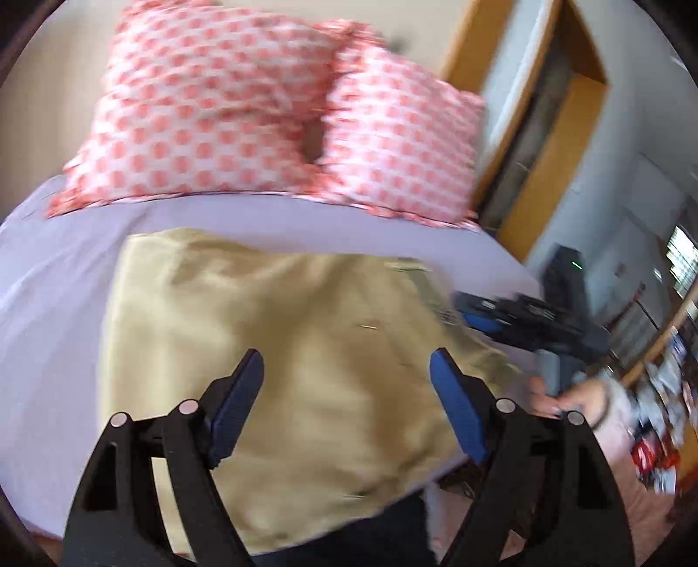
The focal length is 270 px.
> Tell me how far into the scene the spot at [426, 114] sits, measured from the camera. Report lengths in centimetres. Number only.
44.5
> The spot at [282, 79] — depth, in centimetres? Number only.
35.7
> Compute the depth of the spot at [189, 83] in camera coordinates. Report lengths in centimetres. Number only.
26.7
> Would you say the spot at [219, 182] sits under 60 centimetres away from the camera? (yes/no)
yes
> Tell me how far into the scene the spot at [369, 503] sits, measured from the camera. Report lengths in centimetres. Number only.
11.8
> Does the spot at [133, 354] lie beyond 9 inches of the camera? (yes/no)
no
